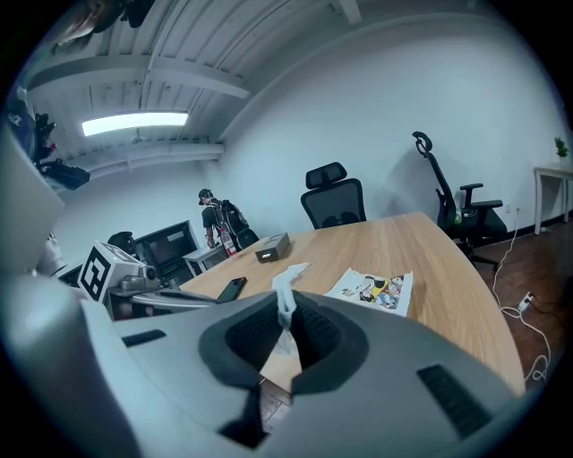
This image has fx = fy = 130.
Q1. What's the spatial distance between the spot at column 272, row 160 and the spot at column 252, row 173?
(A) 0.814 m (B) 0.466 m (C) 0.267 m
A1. B

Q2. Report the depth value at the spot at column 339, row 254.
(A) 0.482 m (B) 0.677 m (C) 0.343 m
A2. A

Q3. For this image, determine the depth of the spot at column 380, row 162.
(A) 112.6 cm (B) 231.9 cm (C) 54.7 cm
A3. A

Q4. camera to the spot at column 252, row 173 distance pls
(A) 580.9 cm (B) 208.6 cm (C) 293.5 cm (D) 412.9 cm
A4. B

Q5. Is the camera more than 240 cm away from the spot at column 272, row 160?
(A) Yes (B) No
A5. B

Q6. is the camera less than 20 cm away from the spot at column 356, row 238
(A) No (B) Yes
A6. A

